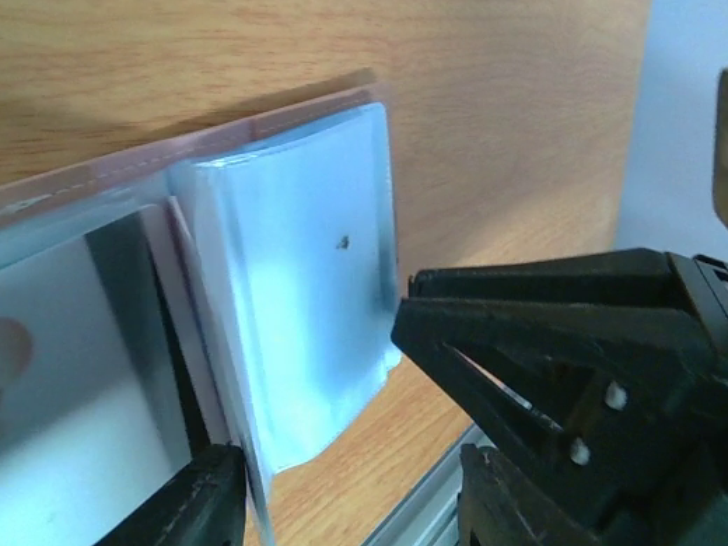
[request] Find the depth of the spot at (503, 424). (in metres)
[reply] 0.160 m
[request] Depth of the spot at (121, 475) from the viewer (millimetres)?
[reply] 119 mm
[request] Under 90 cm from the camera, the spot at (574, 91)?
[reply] yep
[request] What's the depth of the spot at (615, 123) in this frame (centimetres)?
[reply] 47.8 cm
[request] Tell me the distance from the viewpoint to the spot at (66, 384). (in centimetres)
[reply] 10.5 cm
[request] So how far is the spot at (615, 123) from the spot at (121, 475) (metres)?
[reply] 0.482 m
